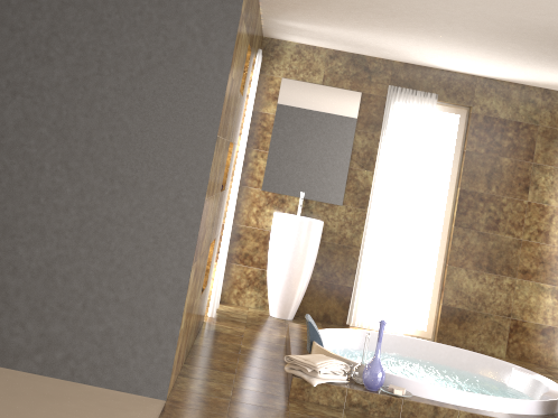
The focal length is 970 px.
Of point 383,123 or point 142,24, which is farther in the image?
point 383,123

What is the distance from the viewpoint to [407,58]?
8.88 metres

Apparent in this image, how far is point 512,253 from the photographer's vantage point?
926 cm

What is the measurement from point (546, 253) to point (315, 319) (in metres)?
2.22

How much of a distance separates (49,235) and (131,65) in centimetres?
103

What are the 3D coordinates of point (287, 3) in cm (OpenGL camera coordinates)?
(7, 150, -701)

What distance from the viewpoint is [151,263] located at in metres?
5.42

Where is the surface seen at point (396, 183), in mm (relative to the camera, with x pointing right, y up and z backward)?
(1091, 255, -9190)

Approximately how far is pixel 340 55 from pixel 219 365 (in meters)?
3.70

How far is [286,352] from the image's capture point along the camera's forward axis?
7473 mm

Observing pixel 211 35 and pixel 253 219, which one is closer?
pixel 211 35

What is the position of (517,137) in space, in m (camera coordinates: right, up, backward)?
(2.24, 0.68, -9.21)

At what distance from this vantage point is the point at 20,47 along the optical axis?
5366 millimetres

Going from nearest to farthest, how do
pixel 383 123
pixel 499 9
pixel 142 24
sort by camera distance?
pixel 142 24 < pixel 499 9 < pixel 383 123

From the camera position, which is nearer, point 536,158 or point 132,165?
point 132,165

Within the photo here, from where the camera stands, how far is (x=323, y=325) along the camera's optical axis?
357 inches

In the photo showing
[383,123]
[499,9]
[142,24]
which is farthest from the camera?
[383,123]

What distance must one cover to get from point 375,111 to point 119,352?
4478mm

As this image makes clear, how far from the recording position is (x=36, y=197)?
213 inches

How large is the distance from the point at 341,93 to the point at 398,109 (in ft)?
1.83

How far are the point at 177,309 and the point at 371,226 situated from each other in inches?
160

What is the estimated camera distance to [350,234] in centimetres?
925

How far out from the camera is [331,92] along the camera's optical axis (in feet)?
30.1
